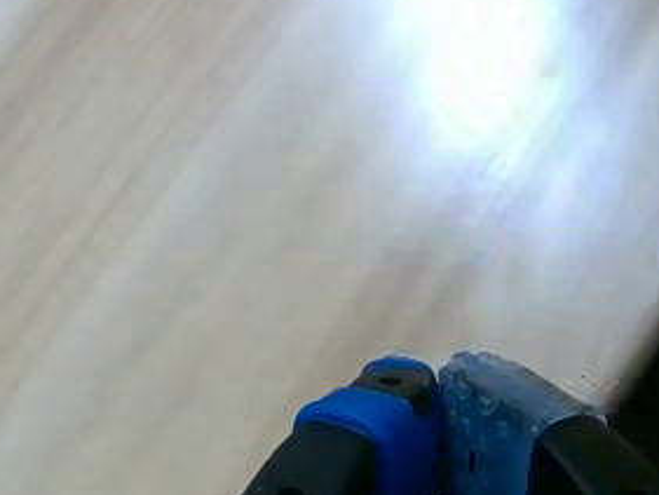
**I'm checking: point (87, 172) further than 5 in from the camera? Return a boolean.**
True

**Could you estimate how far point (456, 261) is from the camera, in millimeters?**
About 206 mm

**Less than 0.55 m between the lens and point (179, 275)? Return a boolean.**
True

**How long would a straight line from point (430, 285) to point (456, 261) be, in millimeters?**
About 8 mm

